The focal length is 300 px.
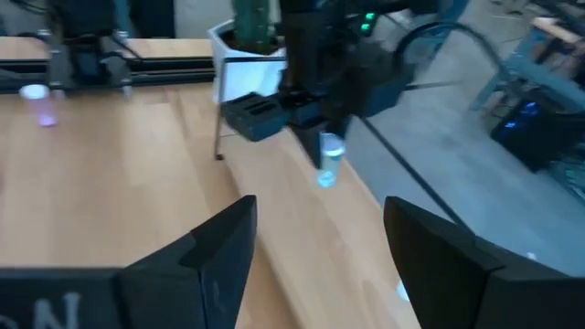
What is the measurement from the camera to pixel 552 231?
1.906 metres

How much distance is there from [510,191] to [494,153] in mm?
418

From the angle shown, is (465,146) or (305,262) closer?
(305,262)

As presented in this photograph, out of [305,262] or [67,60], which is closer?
[305,262]

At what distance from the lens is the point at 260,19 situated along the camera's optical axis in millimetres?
498

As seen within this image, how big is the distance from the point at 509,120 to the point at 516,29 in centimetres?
162.2

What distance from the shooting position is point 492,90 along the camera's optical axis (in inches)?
112.44

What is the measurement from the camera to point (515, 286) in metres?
0.052

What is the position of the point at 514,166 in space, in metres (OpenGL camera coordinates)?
(1.770, -0.045, -2.332)

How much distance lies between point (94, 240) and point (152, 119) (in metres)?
0.243

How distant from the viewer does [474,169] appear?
2165 millimetres

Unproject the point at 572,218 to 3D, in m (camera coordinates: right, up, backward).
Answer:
(1.965, -0.405, -2.050)

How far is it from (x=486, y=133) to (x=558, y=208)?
79.3 centimetres

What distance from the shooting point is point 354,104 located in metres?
0.232

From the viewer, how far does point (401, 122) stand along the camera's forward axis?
2.367 m

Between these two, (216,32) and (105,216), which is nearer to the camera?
(105,216)

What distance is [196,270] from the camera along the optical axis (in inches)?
2.31

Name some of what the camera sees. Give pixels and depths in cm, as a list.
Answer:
- bottle (330, 160): 31.7 cm
